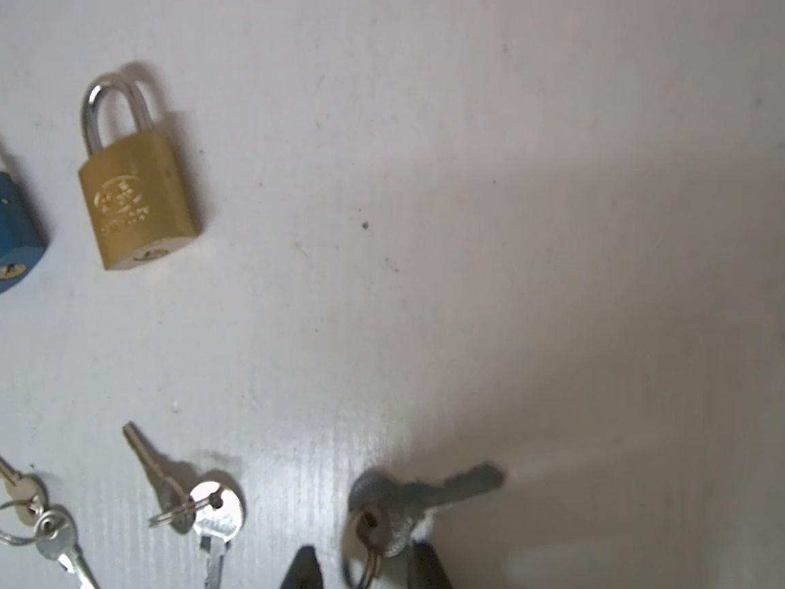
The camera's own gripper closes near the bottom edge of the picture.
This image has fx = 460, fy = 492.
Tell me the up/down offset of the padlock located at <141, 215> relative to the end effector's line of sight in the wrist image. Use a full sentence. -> In the wrist view, the vertical jog that puts the tool tip in line with the padlock located at <141, 215> is 5.8 cm up.
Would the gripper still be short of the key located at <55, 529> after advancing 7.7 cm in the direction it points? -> No
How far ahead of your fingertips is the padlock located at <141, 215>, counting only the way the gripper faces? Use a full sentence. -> Looking down the gripper's axis, the fingertips are behind the padlock located at <141, 215> by 4.2 cm.
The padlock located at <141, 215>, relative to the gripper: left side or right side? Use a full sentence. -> To grasp the padlock located at <141, 215>, the jaws have to slide left.
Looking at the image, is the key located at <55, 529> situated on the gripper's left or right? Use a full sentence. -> With respect to the fingers, the key located at <55, 529> is located on the left.
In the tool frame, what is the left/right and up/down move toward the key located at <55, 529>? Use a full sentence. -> The in-plane displacement from the gripper axis to the key located at <55, 529> amounts to 9.5 cm left and 3.4 cm down.
